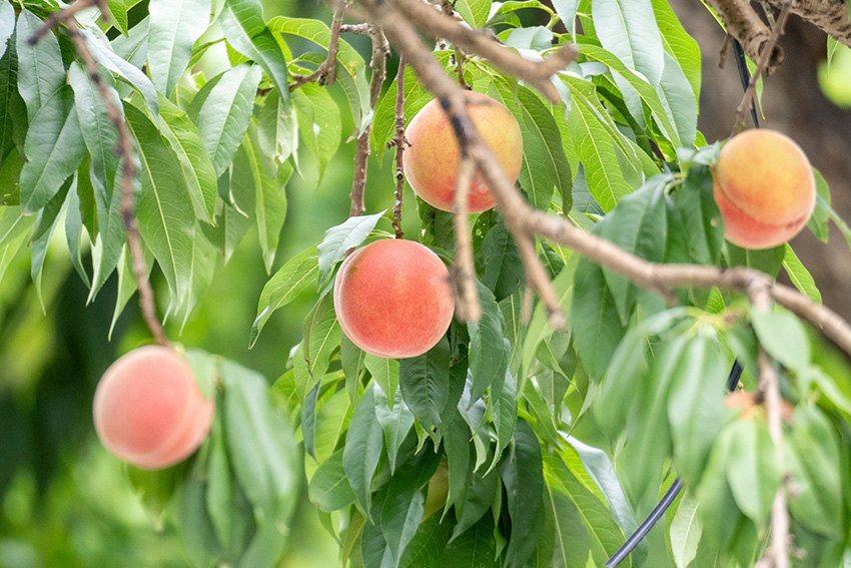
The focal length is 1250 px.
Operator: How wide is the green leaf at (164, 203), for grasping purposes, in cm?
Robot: 3.6
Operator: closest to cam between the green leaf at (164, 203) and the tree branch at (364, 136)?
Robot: green leaf
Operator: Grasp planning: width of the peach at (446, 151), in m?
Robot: 0.080
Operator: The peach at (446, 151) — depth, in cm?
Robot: 81.5
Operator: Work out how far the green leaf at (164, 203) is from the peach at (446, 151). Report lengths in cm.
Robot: 18.6
